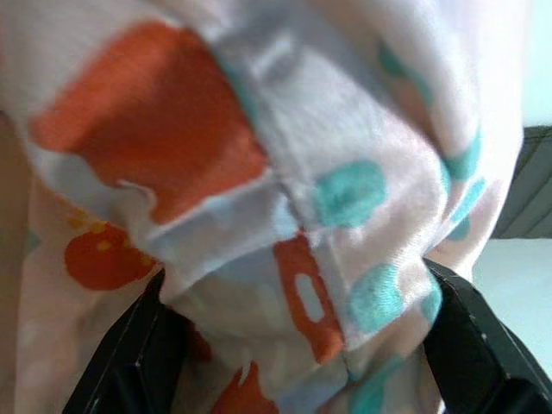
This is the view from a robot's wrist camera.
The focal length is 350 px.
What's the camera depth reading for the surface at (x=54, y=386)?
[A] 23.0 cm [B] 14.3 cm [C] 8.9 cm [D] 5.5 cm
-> [C]
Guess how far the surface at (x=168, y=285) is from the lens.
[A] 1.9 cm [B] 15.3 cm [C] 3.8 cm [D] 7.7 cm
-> [D]
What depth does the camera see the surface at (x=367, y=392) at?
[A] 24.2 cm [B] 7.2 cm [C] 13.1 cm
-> [B]
